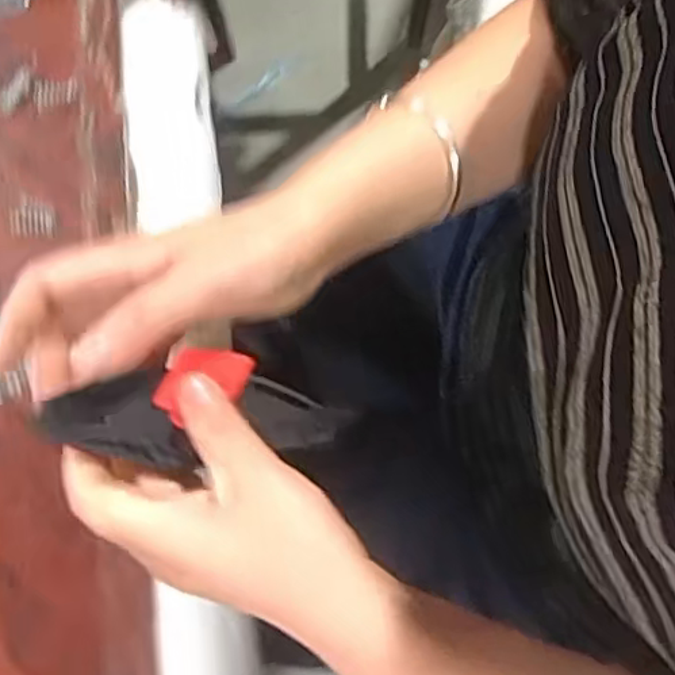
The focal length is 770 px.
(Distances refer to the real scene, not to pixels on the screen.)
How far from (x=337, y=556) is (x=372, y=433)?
10.86 inches

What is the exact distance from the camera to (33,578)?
1.325 feet

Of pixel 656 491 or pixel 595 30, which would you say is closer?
pixel 656 491

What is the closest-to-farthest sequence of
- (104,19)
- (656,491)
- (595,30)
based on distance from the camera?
(656,491), (595,30), (104,19)

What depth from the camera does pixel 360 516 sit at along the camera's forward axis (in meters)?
0.552

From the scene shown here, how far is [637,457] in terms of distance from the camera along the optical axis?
0.249 meters

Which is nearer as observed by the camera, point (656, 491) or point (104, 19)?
point (656, 491)

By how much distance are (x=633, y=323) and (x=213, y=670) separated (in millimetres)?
265

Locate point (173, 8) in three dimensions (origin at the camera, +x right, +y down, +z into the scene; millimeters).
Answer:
(-94, -193, 443)

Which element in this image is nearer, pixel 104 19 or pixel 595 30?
pixel 595 30

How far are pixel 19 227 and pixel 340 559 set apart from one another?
26.3 cm

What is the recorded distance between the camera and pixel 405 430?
58.1 centimetres

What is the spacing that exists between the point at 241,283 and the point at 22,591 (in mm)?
209

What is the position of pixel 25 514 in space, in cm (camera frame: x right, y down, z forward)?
(-15.8, 8.9, 41.0)

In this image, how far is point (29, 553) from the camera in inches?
16.00

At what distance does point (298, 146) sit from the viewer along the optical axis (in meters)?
1.181

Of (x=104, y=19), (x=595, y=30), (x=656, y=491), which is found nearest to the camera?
(x=656, y=491)

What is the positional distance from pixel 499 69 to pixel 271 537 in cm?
24.5

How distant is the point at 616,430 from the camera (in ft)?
0.847

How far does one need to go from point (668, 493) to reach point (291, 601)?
0.483 ft

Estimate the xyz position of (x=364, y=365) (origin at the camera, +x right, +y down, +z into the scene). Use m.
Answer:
(0.022, 0.020, 0.568)

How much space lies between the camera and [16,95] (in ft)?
1.458

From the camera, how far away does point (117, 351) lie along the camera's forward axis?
0.301 meters
